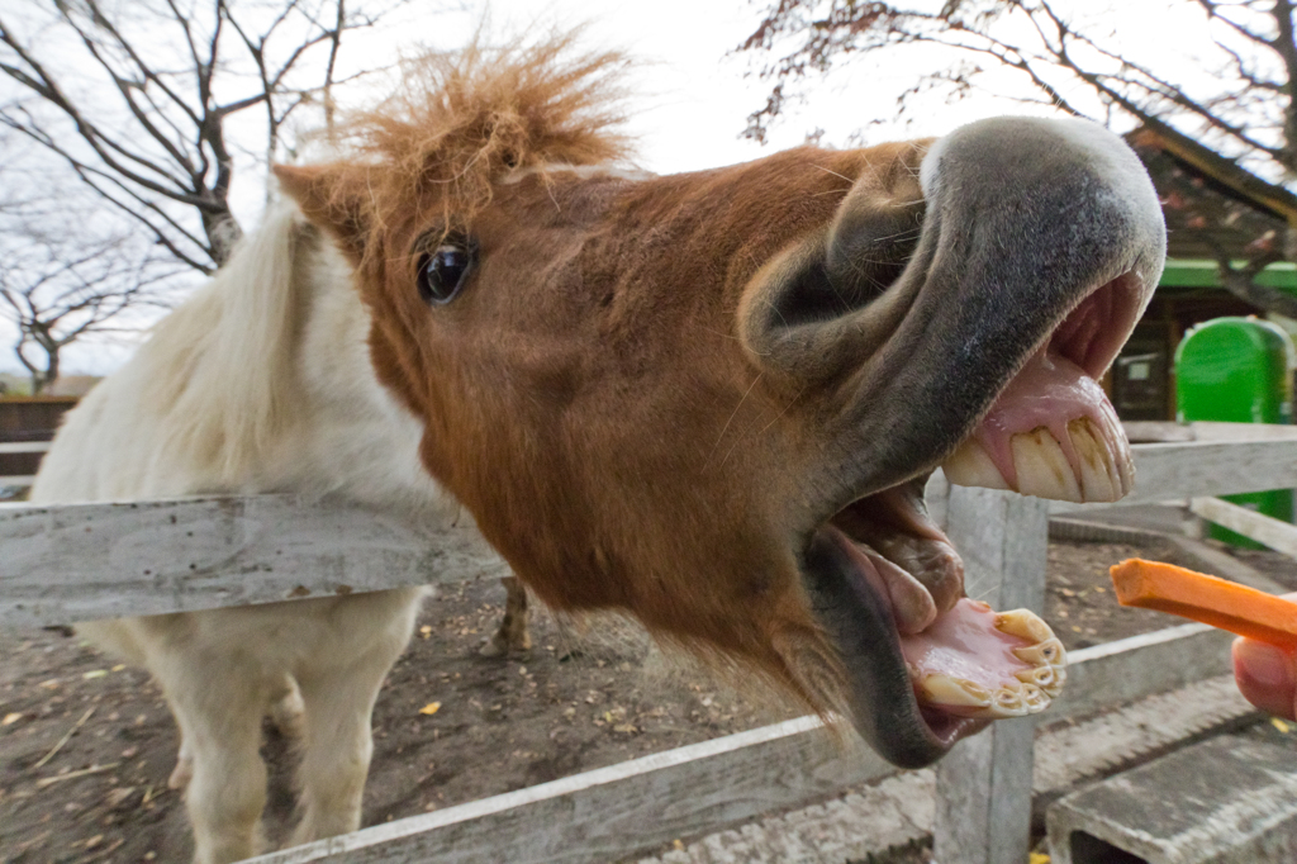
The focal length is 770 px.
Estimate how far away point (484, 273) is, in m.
0.86
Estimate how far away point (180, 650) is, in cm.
111.8
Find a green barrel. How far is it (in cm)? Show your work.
Location: (1238, 393)
Opposite edges: (1225, 318), (1258, 546)
Span in the image = √((1258 - 1225)² + (546 - 318)²) = 230 px
Real span ≈ 105.0 cm
Distance from the camera = focal length × real span / span in the image = 770 × 105.0 / 230 = 351.5 cm
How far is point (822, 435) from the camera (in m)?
0.57
